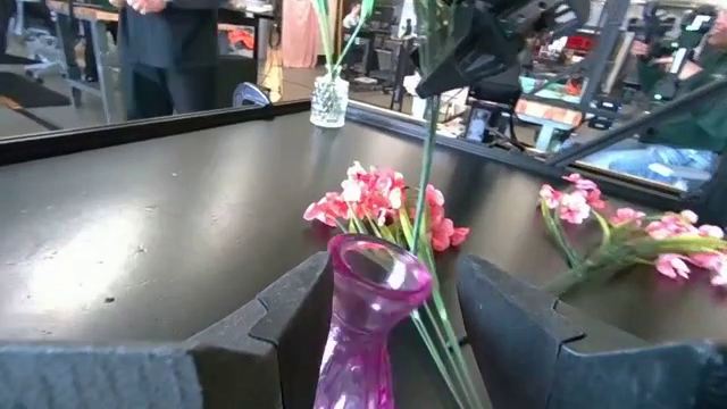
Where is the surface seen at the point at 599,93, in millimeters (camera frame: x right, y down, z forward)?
(1063, -518, 1660)

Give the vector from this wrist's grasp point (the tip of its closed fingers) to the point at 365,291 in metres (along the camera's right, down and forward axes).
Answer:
(-0.010, 0.007, 0.006)

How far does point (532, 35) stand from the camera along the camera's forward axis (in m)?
0.293

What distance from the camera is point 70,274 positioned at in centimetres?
24.7

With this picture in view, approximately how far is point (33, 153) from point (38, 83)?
170.05 inches

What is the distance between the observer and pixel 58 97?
11.286 feet

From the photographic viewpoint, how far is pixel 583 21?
25.3 centimetres

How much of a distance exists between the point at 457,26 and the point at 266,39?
4.644 m

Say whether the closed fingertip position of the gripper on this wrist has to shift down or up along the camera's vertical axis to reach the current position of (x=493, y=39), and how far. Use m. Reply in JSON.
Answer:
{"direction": "up", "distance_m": 0.154}

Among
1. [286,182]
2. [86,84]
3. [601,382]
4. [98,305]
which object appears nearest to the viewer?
[601,382]

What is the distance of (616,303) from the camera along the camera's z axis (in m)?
0.314

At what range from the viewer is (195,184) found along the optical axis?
1.307 ft

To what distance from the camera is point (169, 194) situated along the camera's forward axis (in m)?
0.369

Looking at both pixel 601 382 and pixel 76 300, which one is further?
pixel 76 300

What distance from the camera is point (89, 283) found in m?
0.242

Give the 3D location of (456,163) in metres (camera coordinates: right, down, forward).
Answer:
(0.149, -0.074, 0.609)

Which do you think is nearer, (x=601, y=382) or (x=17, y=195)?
(x=601, y=382)

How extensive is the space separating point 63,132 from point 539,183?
657 mm

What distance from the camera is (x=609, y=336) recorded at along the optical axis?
0.061 m

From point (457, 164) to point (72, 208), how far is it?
1.647 ft

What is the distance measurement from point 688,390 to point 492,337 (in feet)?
0.148

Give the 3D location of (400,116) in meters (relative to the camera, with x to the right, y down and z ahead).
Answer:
(0.074, -0.196, 0.792)

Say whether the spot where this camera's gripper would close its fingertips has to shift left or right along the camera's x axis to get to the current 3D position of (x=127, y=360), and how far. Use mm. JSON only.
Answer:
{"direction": "left", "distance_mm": 32}

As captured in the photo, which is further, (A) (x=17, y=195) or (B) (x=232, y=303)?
(A) (x=17, y=195)

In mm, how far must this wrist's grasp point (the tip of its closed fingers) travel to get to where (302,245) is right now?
222

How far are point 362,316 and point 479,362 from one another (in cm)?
4.1

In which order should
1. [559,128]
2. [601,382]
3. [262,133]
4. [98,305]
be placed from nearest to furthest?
[601,382] < [98,305] < [262,133] < [559,128]
